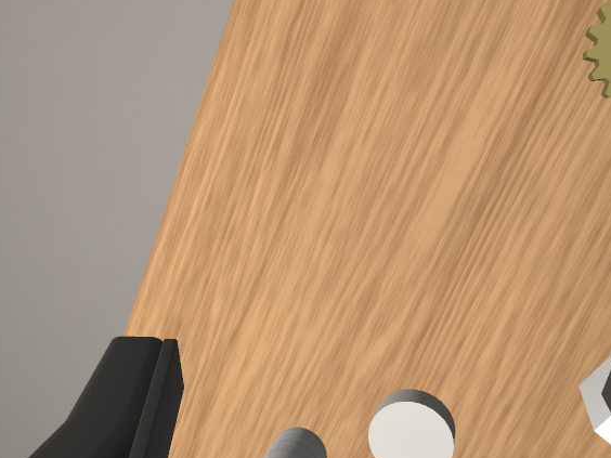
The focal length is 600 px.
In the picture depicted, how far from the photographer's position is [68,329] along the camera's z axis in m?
1.26

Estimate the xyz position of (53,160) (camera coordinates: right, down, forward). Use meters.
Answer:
(-0.499, -0.135, 1.201)

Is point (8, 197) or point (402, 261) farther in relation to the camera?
point (8, 197)

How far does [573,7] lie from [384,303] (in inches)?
4.82

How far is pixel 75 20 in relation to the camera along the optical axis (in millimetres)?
1136

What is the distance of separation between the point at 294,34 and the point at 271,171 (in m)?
0.05

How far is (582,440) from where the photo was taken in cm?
22.2

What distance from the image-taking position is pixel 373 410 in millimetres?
244

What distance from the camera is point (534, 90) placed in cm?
20.8

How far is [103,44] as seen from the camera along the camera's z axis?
1127mm

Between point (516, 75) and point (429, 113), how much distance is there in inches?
1.24

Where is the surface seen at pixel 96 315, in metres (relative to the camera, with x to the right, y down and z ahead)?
(-0.426, 0.177, 1.233)

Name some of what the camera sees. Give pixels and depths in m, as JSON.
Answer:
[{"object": "cap", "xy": [412, 434], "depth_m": 0.228}]

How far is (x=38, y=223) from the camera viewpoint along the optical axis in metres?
1.24

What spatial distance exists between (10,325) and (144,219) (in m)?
0.42

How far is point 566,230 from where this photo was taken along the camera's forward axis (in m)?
0.21
